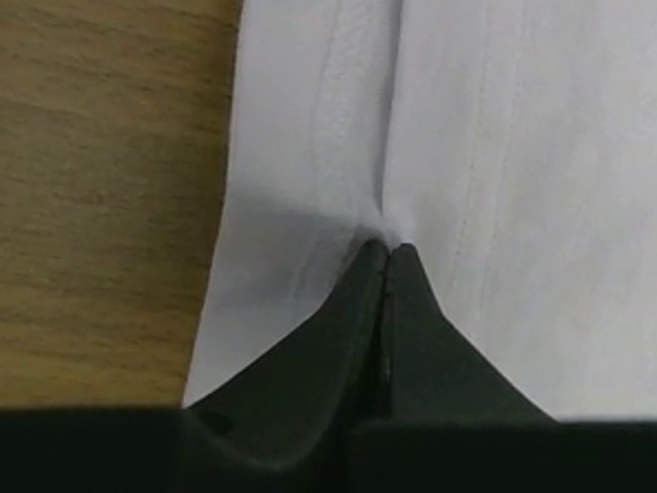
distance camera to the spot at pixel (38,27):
13.5 cm.
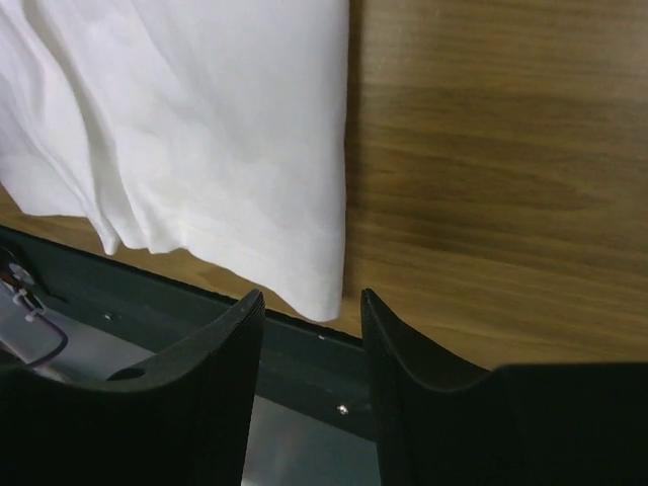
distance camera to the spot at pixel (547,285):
14.8 cm.
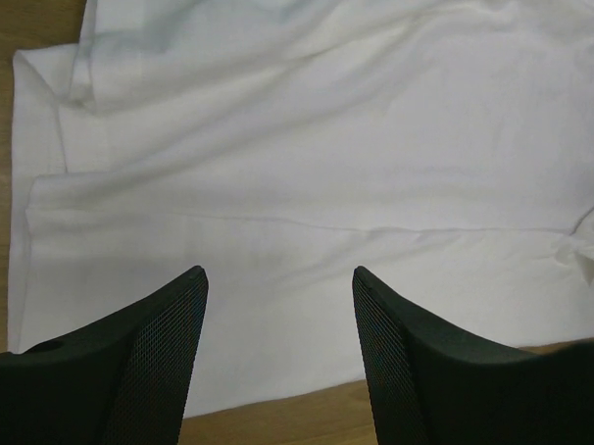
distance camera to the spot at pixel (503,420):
4.8 cm.
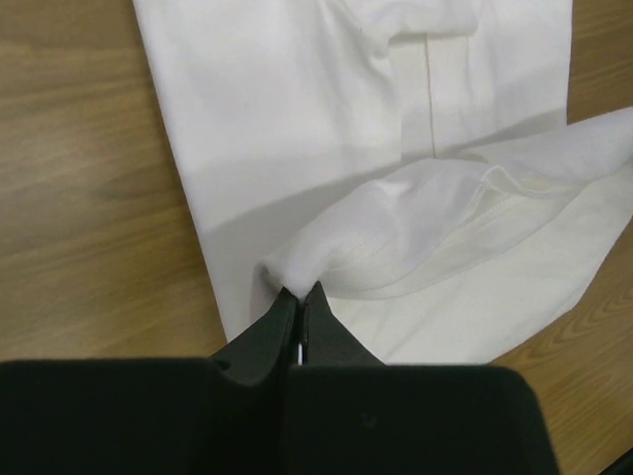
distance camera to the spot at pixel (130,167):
17.6 cm.
